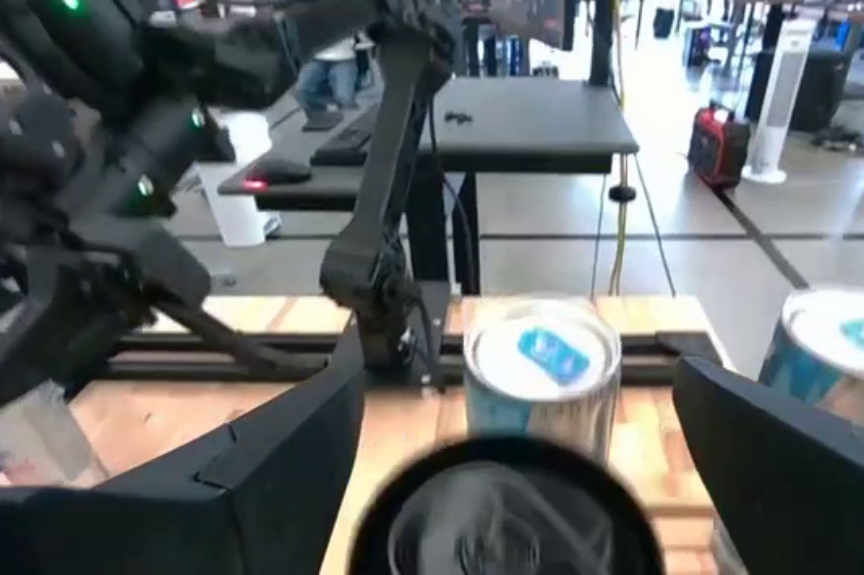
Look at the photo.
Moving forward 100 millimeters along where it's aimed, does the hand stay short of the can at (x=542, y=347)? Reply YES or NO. NO
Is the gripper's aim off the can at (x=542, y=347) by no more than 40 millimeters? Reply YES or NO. YES
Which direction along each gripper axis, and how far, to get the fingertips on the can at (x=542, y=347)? right by 11 millimeters, down by 24 millimeters, forward by 59 millimeters
